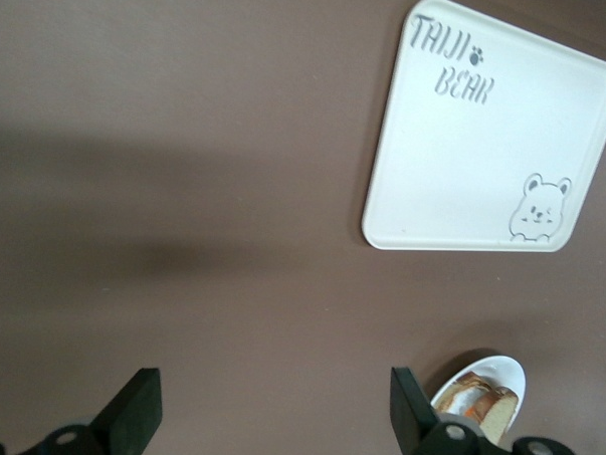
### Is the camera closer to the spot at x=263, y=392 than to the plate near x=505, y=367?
yes

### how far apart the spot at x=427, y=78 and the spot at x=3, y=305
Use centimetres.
roughly 44.9 cm

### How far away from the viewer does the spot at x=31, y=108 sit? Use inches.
roughly 11.2 in

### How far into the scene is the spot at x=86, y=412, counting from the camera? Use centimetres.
roughly 37.4 cm

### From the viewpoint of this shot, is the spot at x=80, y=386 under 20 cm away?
no

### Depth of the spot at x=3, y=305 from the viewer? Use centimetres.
roughly 31.7 cm

